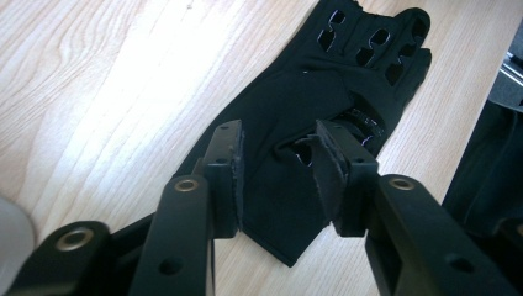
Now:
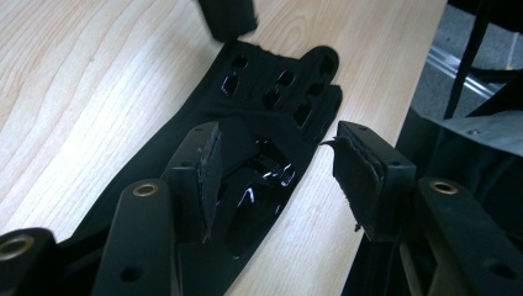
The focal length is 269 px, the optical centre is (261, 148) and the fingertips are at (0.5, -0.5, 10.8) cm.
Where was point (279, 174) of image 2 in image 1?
[371, 129]
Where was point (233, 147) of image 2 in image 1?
[329, 99]
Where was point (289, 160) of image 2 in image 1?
[381, 117]
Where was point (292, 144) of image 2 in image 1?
[384, 102]
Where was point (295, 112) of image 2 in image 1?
[387, 72]
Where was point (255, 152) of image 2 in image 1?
[349, 106]
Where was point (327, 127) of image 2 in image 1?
[416, 89]
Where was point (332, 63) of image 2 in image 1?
[424, 26]
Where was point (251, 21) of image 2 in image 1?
out of view
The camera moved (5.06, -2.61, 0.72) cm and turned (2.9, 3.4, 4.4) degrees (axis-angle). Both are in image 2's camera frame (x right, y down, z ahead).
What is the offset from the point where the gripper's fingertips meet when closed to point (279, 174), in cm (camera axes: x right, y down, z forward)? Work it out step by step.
Match in image 1: (371, 129)
Lens distortion: small
Corrected for the turn = (371, 129) rotated by (-2.9, -3.4, -4.4) degrees = (351, 135)
Parallax in x = 351 − 279 = 72 px
Pixels from centre = 351 − 261 = 90 px
Depth = (focal length × move right − pixels from centre × move ahead) ÷ parallax = (269 × 5.06 − 90 × 0.72) ÷ 72 = (1361.14 − 64.8) ÷ 72 = 1296.34 ÷ 72 = 18.0 cm
Right of the camera = (x − centre x) × depth ÷ focal length = (279 − 261) × 18.0 ÷ 269 = 1.2 cm
Down from the camera = (y − centre y) × depth ÷ focal length = (174 − 148) × 18.0 ÷ 269 = 1.7 cm
Offset = (right, down, depth) − fingertips = (1.2, 1.7, 18.0) − (0.5, -0.5, 10.8) = (0.7, 2.2, 7.2) cm
If I closed now, would that point be between the fingertips? no
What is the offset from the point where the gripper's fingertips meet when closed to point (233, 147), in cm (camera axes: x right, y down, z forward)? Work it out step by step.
Match in image 1: (329, 99)
Lens distortion: small
Corrected for the turn = (329, 99) rotated by (-2.9, -3.4, -4.4) degrees = (308, 109)
Parallax in x = 308 − 233 = 75 px
Pixels from centre = 308 − 261 = 47 px
Depth = (focal length × move right − pixels from centre × move ahead) ÷ parallax = (269 × 5.06 − 47 × 0.72) ÷ 75 = (1361.14 − 33.84) ÷ 75 = 1327.3 ÷ 75 = 17.7 cm
Right of the camera = (x − centre x) × depth ÷ focal length = (233 − 261) × 17.7 ÷ 269 = -1.8 cm
Down from the camera = (y − centre y) × depth ÷ focal length = (147 − 148) × 17.7 ÷ 269 = -0.1 cm
Offset = (right, down, depth) − fingertips = (-1.8, -0.1, 17.7) − (0.5, -0.5, 10.8) = (-2.3, 0.4, 6.9) cm
If I closed now, would that point be between the fingertips? no
